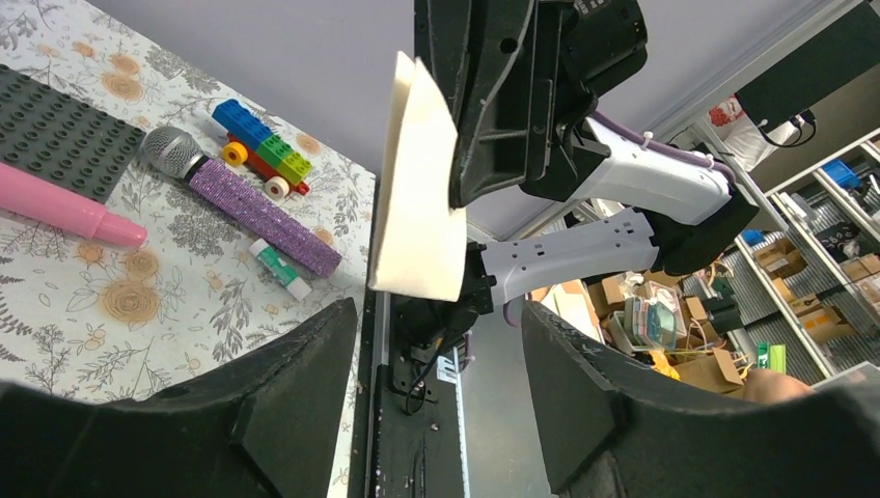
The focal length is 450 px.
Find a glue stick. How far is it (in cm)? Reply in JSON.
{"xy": [260, 249], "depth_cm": 49.4}
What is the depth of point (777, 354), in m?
2.88
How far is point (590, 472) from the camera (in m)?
0.08
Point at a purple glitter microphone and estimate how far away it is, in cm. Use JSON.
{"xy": [172, 153], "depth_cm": 45.6}
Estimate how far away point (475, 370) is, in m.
0.65
